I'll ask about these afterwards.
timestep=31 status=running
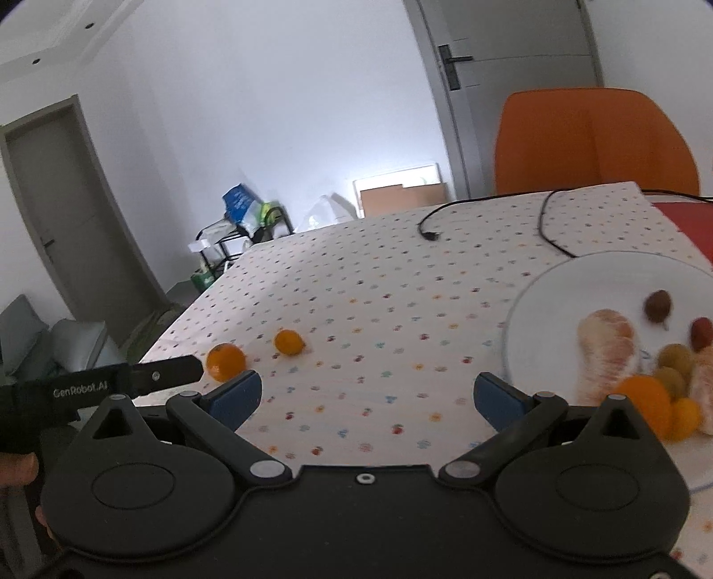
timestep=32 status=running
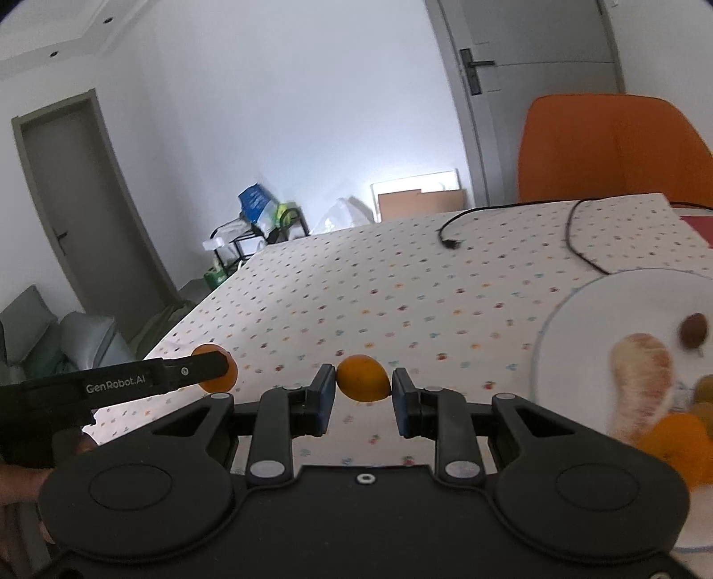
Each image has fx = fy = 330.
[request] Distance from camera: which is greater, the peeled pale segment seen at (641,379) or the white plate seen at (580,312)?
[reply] Between the peeled pale segment seen at (641,379) and the white plate seen at (580,312), the one lying at greater depth is the white plate.
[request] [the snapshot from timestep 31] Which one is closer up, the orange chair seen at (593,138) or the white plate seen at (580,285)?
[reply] Measured from the camera, the closer of the orange chair seen at (593,138) and the white plate seen at (580,285) is the white plate.
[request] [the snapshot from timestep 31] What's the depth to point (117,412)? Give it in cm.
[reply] Point (117,412) lies at roughly 6.7 centimetres from the camera.
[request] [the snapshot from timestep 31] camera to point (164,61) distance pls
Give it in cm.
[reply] Seen from the camera, point (164,61) lies at a depth of 146.4 centimetres.
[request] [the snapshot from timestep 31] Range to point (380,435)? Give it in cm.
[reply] The distance between the camera and point (380,435) comes out to 20.4 centimetres.
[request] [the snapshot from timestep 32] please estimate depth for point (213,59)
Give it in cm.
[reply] The z-distance from the camera to point (213,59) is 149.6 centimetres.
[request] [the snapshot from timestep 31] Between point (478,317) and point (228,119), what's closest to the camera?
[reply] Of point (478,317) and point (228,119), the camera is closer to point (478,317).
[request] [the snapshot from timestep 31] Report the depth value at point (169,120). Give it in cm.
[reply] The estimated depth of point (169,120) from the camera is 172.2 centimetres.
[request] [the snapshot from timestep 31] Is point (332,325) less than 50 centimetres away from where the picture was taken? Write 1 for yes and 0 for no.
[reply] 1
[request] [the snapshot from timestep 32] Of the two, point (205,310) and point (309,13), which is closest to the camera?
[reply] For point (205,310) versus point (309,13), closer to the camera is point (205,310).
